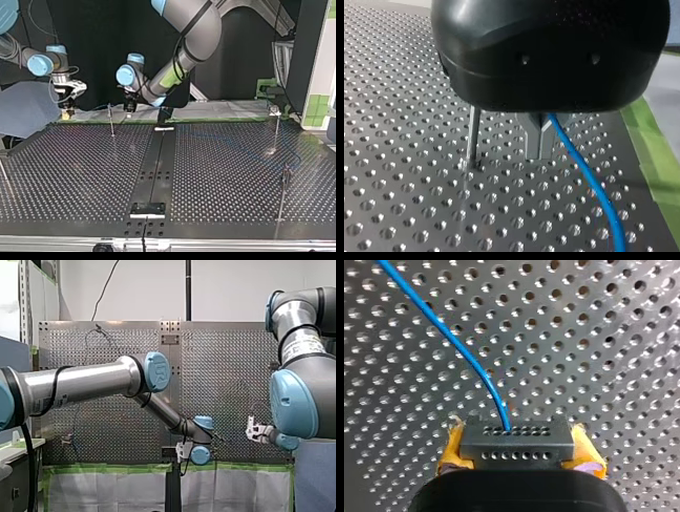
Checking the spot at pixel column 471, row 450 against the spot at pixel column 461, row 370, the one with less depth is the spot at pixel column 471, row 450.
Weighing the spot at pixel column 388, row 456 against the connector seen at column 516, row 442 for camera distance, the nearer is the connector seen at column 516, row 442.
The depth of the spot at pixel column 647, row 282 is 0.231m.
